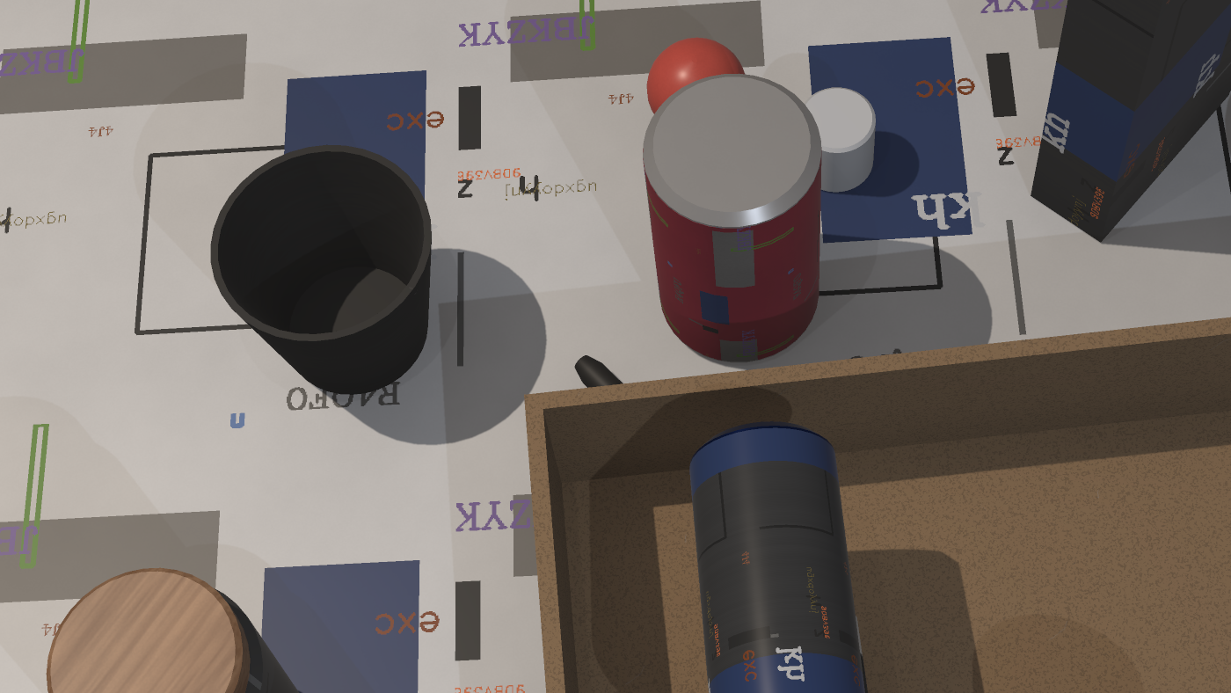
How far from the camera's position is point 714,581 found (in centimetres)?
75.8

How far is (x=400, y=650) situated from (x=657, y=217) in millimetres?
198

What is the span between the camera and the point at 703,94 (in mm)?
818

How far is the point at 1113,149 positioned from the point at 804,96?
0.511ft

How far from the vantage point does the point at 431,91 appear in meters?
0.973

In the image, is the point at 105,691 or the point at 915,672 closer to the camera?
the point at 105,691

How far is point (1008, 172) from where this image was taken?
934 millimetres

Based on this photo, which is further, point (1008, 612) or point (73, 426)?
point (73, 426)

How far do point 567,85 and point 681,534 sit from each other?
219mm

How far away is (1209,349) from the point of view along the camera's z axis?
2.697ft

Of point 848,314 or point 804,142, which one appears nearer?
point 804,142

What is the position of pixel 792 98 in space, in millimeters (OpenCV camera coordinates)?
(66, -92, 816)

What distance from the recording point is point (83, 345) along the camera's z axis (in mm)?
930

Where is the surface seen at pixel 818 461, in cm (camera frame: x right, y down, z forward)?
(7.2, 4.1, 77.6)

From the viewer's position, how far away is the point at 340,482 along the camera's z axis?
89.3 centimetres

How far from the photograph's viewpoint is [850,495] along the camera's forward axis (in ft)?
2.858

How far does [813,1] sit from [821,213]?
10.8 cm
